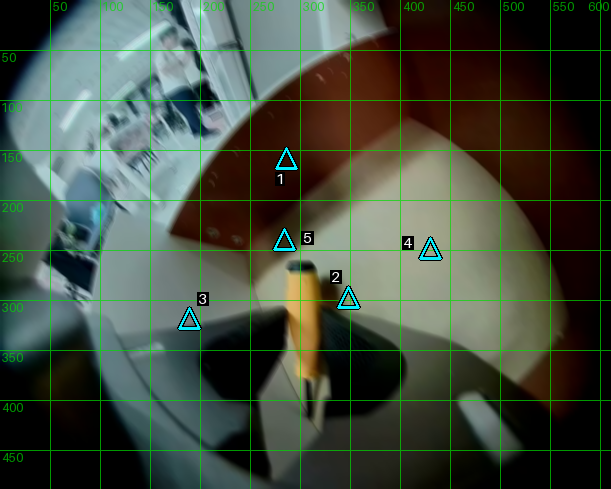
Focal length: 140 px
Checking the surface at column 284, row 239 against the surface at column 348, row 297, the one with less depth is the surface at column 348, row 297.
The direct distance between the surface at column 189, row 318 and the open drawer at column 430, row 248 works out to 19.8 cm.
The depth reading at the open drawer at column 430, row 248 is 9.1 cm.
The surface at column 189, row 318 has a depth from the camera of 8.9 cm.
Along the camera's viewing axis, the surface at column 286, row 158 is 11.0 cm out.
